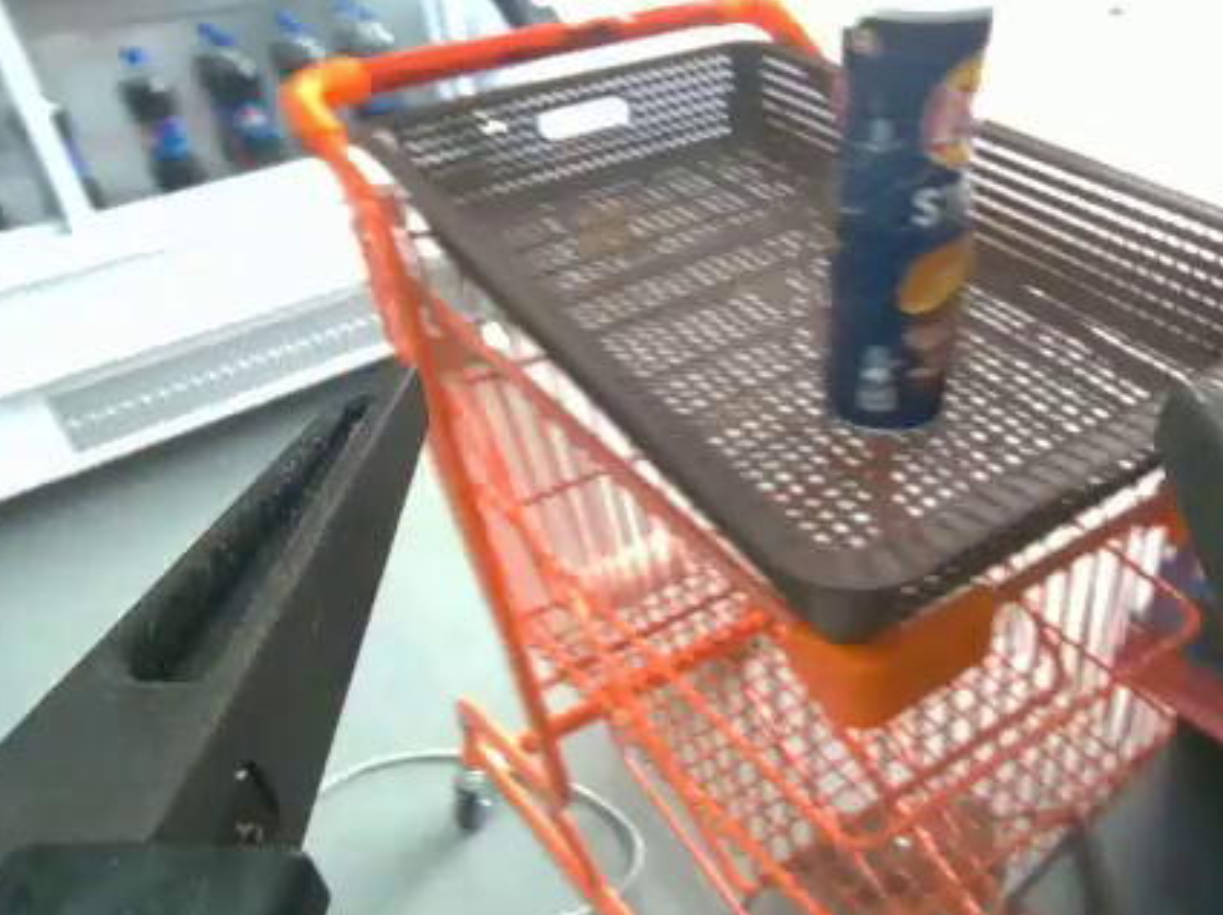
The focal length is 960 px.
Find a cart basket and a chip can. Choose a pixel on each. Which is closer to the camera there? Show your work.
Cart basket: at (602, 248), depth ≈ 64.6 cm
Chip can: at (907, 220), depth ≈ 41.5 cm
Comparison: 41.5 < 64.6
Closer: chip can
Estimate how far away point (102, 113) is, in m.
1.441
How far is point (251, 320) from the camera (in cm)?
154.8
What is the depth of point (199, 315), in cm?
149.9
